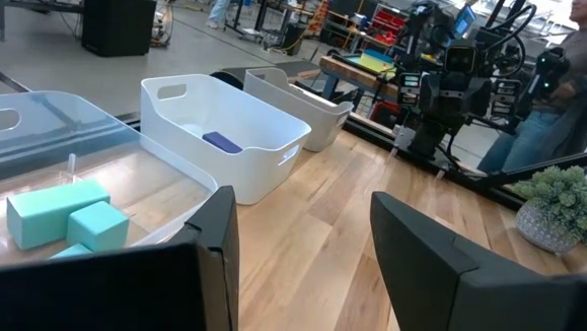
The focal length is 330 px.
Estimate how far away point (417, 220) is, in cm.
8.0
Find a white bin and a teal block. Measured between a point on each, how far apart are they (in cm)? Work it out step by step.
White bin: pixel (209, 108), depth: about 50.9 cm
Teal block: pixel (40, 209), depth: about 23.5 cm
Offset in the image plane: about 11.8 cm
Depth offset = 50.9 - 23.5 = 27.4 cm
Straight-line distance = sqrt(offset in the image plane^2 + depth offset^2) = sqrt(11.8^2 + 27.4^2) = 29.8 cm
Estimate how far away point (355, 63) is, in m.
1.855
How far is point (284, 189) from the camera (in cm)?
44.5
